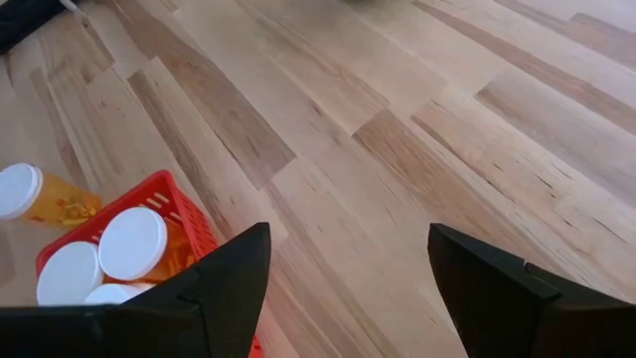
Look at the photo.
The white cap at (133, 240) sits 15.8 cm from the gripper's fingertips.
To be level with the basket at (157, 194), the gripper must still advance 11.9 cm.
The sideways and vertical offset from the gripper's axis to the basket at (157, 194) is 13.3 cm left and 3.7 cm down.
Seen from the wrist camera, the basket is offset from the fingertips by 13.3 cm left.
